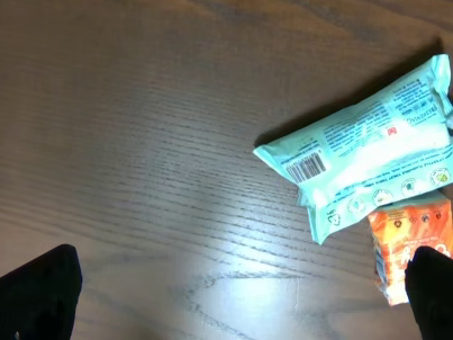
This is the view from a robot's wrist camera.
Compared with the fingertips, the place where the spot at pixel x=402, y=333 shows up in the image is lower.
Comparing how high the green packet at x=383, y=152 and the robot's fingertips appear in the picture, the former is higher.
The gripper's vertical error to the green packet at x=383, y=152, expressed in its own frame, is 0.04m down.
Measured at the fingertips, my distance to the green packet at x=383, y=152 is 0.16m.
